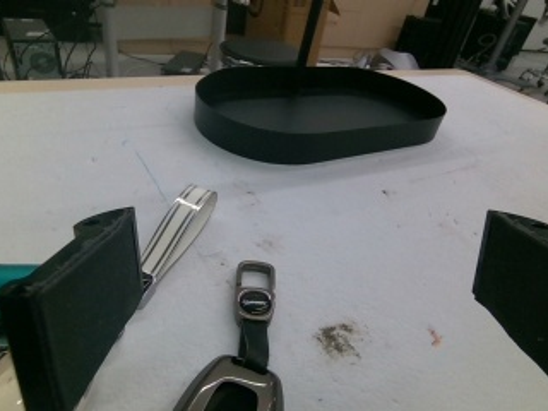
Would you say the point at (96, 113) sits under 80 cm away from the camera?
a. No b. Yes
b. Yes

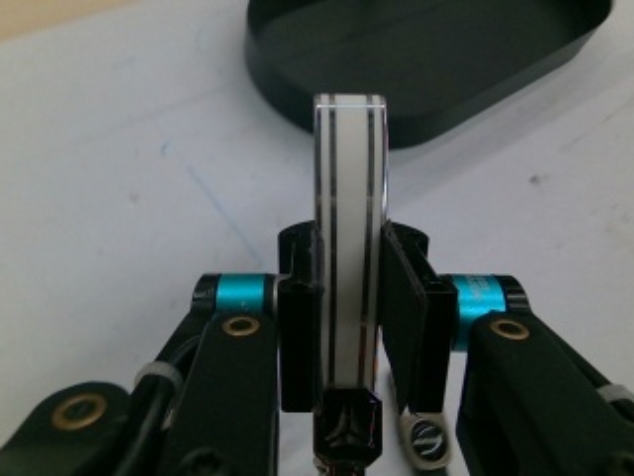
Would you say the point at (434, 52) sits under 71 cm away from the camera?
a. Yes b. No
a. Yes

